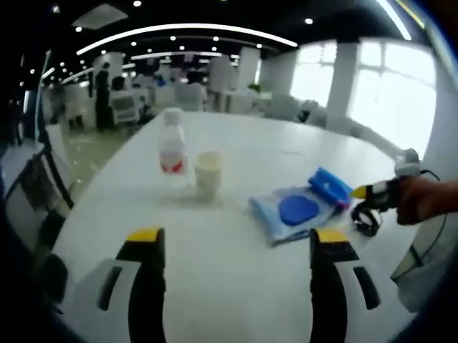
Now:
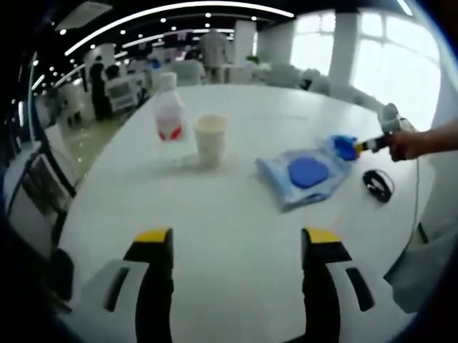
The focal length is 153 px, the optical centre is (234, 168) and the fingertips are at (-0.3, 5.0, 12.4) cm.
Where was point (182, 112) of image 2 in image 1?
[184, 148]
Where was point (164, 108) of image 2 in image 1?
[168, 143]
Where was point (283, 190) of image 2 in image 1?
[273, 227]
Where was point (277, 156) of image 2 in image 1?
[270, 194]
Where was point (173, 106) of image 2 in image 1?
[177, 141]
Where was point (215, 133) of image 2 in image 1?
[213, 171]
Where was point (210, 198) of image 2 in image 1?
[205, 230]
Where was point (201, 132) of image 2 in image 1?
[200, 169]
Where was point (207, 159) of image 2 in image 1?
[203, 193]
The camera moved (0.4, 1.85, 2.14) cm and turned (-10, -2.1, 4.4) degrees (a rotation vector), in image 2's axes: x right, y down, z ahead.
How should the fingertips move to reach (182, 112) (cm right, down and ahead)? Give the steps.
Match in image 1: (184, 148)
Lens distortion: too large to triangulate
Depth by eye ≈ 23.3 cm
Right of the camera ≈ -8.7 cm
Down from the camera ≈ -9.3 cm
From the fingertips = (right, down, depth) - fingertips = (-8.7, -9.3, 23.3) - (-0.3, 5.0, 12.4) = (-8.4, -14.3, 10.9) cm
If I closed now, would that point be between the fingertips? no
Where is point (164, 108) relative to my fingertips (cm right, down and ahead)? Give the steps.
Match in image 1: (168, 143)
Lens distortion: too large to triangulate
Depth by eye ≈ 20.9 cm
Right of the camera ≈ -11.1 cm
Down from the camera ≈ -9.3 cm
From the fingertips = (right, down, depth) - fingertips = (-11.1, -9.3, 20.9) - (-0.3, 5.0, 12.4) = (-10.8, -14.3, 8.5) cm
If I closed now, would that point be between the fingertips? no
